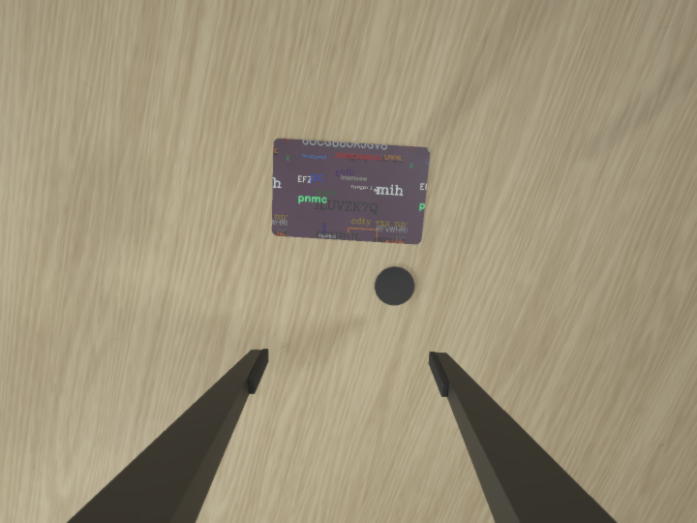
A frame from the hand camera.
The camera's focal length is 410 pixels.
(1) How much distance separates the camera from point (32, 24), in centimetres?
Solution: It's 21.2 centimetres away.
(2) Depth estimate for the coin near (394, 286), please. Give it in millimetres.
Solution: Approximately 238 millimetres.
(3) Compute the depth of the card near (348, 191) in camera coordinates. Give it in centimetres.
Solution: 22.8 centimetres, roughly.
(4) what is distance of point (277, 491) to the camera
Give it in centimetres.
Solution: Somewhere near 27.3 centimetres.
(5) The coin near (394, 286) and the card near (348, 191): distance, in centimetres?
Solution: About 6.1 centimetres, straight-line.
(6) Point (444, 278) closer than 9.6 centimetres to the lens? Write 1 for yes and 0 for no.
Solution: 0
